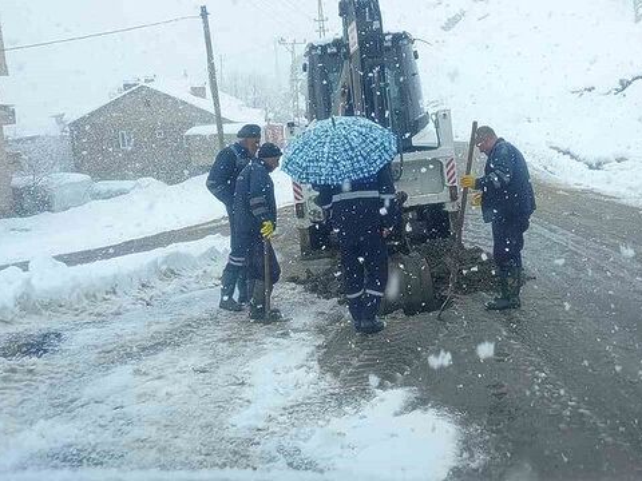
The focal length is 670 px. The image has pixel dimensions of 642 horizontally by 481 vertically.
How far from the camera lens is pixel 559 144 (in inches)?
1007

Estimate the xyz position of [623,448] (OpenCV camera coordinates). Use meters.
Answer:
(1.70, 1.17, 3.62)

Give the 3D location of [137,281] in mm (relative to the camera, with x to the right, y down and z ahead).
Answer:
(-2353, 525, 8876)

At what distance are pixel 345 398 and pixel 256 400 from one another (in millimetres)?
643

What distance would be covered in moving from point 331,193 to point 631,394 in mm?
3073

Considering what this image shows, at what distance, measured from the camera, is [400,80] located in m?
9.84

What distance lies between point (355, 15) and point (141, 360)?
4.58 m

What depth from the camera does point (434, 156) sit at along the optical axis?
27.7ft

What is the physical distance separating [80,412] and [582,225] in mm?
8633

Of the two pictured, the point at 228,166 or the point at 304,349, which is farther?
the point at 228,166

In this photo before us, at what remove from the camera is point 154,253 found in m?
10.2

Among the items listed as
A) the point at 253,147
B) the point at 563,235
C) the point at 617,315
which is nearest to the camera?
the point at 617,315

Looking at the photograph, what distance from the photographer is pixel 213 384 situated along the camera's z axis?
5.21 metres

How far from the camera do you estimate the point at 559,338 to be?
17.9 feet

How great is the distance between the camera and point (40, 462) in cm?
416

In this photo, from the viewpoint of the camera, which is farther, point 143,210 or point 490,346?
point 143,210

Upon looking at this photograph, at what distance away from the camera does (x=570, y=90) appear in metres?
34.1

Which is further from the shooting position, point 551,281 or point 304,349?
point 551,281

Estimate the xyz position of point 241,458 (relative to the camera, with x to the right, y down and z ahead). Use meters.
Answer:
(-0.46, 1.28, 3.97)

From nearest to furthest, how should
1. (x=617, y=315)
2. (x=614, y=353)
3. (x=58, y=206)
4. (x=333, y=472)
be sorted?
(x=333, y=472) < (x=614, y=353) < (x=617, y=315) < (x=58, y=206)

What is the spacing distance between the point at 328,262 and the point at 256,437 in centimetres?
527

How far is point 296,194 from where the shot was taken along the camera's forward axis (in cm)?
888

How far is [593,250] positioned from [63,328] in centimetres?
654
